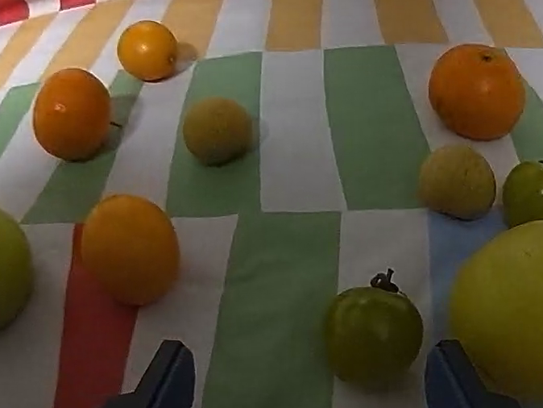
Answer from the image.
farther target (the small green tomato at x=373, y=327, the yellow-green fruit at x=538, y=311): The small green tomato
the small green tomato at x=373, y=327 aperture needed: 1.1 in
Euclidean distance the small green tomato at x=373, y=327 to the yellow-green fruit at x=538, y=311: 1.7 in
